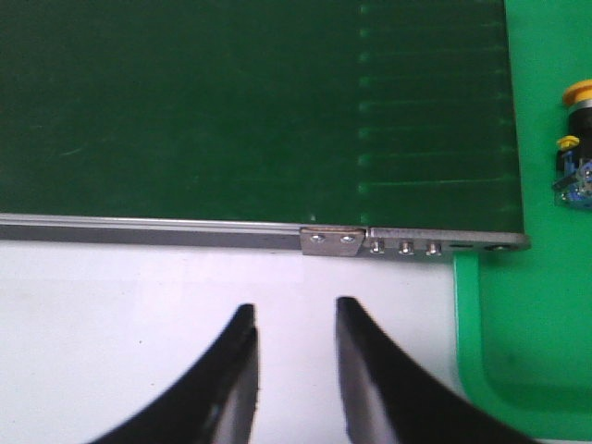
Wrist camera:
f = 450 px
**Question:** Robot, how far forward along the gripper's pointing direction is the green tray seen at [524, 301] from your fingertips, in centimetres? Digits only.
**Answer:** 13.4

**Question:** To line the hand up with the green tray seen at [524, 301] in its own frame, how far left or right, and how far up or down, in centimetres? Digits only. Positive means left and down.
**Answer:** (-13.5, 7.3)

